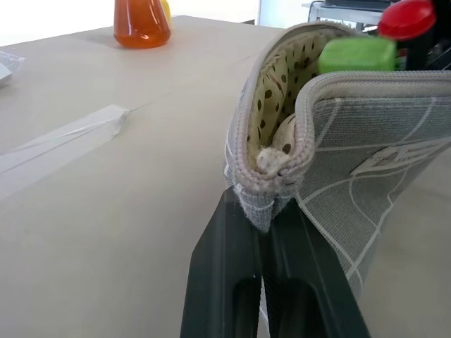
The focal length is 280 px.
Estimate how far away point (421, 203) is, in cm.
16.9
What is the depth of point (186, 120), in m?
0.262
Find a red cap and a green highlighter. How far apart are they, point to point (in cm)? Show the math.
Red cap: pixel (407, 19), depth: about 10.1 cm
Green highlighter: pixel (345, 53), depth: about 10.1 cm
Gap in the image plane: about 2.7 cm
Depth gap = 10.1 - 10.1 = 0.0 cm
Distance = sqrt(gap in the image plane^2 + depth gap^2) = sqrt(2.7^2 + 0.0^2) = 2.7 cm
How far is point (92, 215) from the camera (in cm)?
16.3
